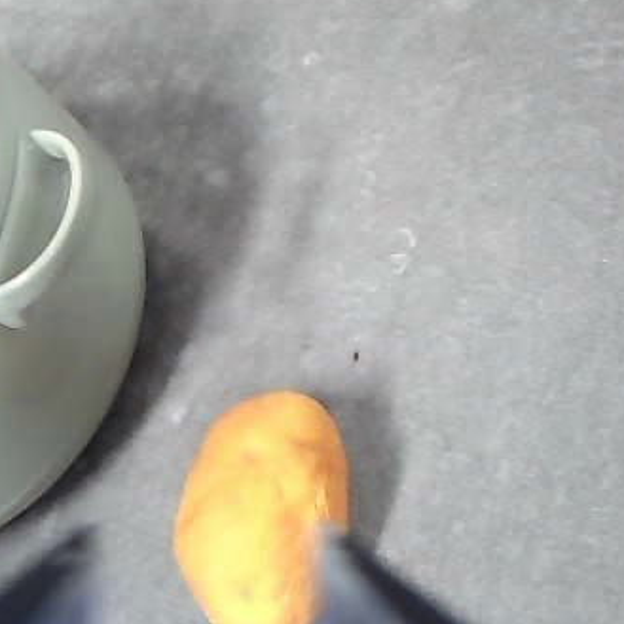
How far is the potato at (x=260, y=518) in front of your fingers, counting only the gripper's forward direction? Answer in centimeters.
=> 14.0 cm
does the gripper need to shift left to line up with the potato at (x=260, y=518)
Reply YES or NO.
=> NO
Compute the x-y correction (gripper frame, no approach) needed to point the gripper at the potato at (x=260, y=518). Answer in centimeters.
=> right by 1.8 cm / down by 7.8 cm
